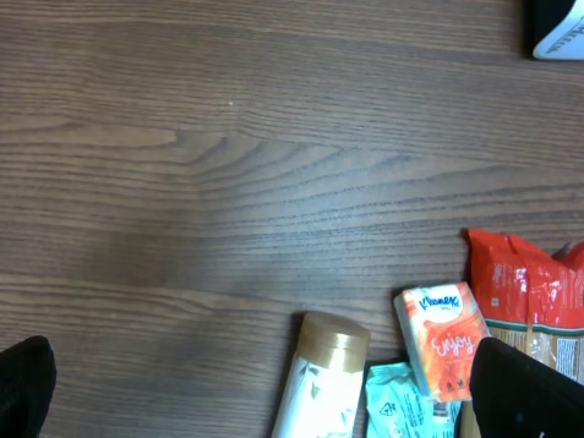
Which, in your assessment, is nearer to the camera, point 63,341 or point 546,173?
point 63,341

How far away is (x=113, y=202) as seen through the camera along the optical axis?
29.6 cm

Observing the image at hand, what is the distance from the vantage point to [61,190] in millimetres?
292

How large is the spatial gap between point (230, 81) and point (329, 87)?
8.0 centimetres

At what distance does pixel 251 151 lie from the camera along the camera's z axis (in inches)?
12.28

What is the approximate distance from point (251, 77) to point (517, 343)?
277mm

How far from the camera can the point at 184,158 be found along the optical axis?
1.001ft

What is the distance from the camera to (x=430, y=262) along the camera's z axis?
0.324 m

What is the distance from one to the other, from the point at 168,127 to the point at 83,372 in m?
0.198

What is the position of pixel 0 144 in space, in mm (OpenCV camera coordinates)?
(-226, -58, 288)

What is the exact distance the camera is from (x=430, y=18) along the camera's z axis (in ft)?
1.106

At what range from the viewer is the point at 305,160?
1.039 ft

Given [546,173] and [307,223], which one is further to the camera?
[546,173]

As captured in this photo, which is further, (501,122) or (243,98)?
(501,122)

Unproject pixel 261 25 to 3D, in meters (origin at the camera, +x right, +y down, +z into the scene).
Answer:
(-0.025, -0.157, 0.320)

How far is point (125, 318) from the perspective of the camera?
29.2 centimetres

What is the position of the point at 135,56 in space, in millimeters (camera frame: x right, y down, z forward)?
(-125, -129, 305)

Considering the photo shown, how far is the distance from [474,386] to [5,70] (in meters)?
0.367

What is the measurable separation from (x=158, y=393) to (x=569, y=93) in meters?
0.410

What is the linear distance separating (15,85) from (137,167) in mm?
117

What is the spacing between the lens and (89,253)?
292 millimetres
